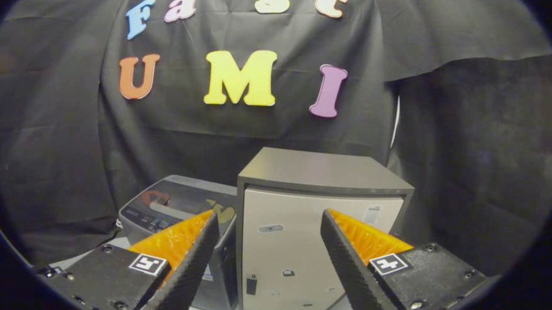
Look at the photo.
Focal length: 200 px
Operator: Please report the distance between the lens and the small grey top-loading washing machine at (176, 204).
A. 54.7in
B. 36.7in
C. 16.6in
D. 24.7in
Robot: D
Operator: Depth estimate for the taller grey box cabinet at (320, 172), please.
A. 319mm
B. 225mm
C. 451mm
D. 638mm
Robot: C
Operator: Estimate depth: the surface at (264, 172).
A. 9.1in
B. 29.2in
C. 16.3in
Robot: C
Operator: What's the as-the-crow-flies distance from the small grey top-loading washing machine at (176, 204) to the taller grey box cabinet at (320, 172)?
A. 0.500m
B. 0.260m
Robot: A
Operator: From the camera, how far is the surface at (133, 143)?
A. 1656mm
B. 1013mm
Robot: B
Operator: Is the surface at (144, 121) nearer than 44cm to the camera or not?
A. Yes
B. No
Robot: B
